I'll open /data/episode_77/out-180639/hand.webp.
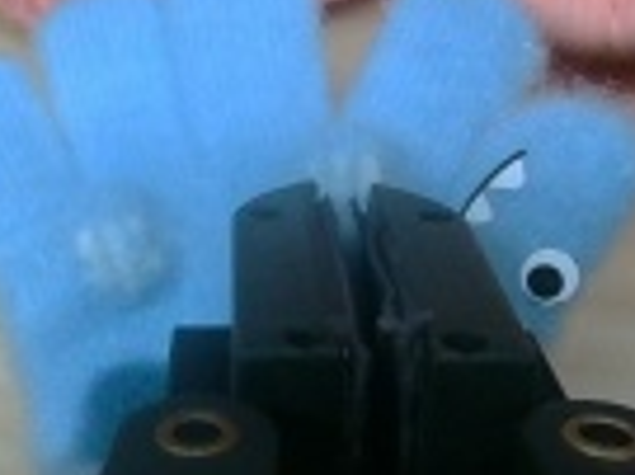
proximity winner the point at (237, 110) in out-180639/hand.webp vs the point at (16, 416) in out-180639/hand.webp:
the point at (237, 110) in out-180639/hand.webp
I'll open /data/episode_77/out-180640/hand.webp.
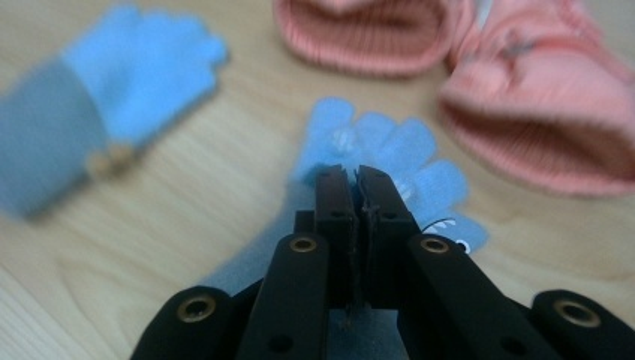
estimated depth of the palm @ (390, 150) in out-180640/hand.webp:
12 centimeters
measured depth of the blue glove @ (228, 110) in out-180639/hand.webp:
11 centimeters
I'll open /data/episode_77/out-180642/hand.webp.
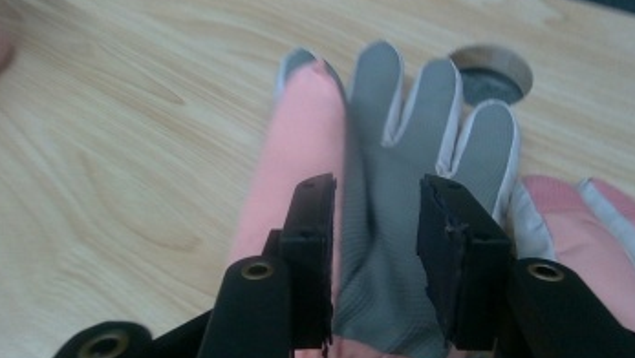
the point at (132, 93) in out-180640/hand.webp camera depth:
16 centimeters
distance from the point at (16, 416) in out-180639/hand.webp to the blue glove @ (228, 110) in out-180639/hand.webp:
9 centimeters
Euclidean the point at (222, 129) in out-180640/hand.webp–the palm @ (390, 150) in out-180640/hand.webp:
9 centimeters
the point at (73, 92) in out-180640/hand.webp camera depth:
15 centimeters
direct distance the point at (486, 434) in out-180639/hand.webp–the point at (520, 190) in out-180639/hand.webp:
4 centimeters
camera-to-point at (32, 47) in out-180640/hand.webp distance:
18 centimeters
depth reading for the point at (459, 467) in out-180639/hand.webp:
7 centimeters
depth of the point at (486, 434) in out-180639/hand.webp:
7 centimeters
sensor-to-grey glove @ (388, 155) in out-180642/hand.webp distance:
16 centimeters
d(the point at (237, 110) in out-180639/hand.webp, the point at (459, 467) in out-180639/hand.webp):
5 centimeters
